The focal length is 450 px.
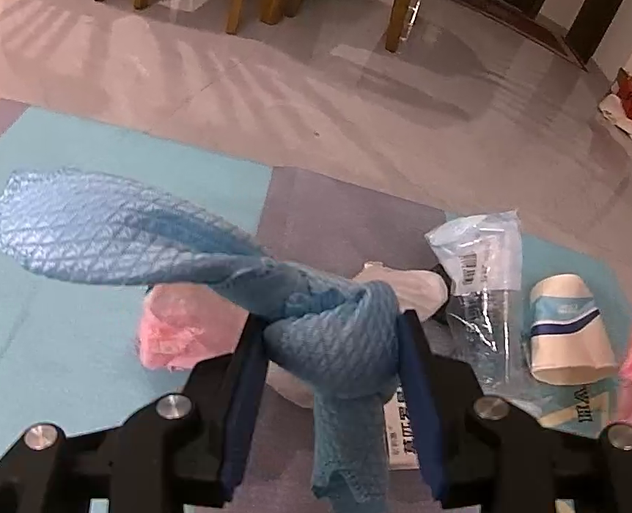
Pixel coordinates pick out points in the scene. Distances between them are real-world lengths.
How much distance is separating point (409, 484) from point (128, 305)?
20.0cm

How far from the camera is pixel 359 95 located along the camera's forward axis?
49.14 inches

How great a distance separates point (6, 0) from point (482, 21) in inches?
110.01

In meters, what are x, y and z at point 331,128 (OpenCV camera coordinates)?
(0.038, -0.314, 1.080)

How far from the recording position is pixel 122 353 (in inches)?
9.50

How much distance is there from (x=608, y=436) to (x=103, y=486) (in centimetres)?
9.2

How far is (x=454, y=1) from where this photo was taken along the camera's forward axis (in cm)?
277.9

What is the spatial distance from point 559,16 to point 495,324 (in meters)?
4.541

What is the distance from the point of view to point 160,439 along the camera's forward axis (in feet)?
0.234

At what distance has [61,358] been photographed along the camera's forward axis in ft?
0.739

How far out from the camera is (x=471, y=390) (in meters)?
0.087

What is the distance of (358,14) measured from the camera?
5.923 ft

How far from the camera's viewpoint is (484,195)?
1079mm

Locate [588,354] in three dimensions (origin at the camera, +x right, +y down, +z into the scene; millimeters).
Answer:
(214, 83, 306)

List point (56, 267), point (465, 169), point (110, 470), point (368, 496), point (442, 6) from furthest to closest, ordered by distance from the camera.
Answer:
1. point (442, 6)
2. point (465, 169)
3. point (368, 496)
4. point (56, 267)
5. point (110, 470)

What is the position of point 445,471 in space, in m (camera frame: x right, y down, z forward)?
(0.021, 0.037, 0.068)

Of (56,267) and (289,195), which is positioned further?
(289,195)

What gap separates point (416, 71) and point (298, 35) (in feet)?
1.475

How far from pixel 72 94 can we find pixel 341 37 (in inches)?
40.76

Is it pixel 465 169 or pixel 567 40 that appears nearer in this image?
pixel 465 169

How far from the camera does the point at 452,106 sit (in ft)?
4.587

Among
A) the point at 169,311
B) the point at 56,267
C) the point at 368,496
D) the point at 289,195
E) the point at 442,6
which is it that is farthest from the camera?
the point at 442,6

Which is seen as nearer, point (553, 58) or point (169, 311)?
point (169, 311)
